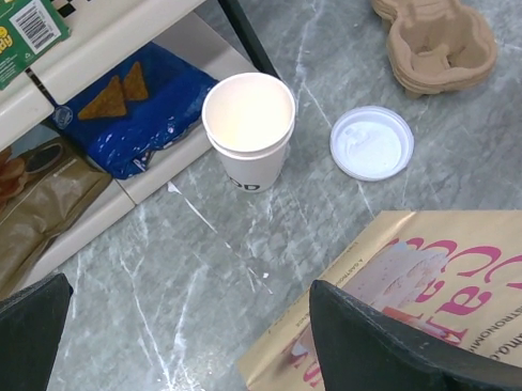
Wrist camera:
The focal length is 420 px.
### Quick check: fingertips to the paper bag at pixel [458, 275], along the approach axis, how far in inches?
2.2 inches

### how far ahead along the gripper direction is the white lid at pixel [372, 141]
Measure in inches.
12.7 inches

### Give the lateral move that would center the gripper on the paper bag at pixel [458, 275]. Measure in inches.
6.0 inches right

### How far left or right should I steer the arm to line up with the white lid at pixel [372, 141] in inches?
7.9 inches right

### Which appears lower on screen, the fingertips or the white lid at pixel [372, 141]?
the fingertips

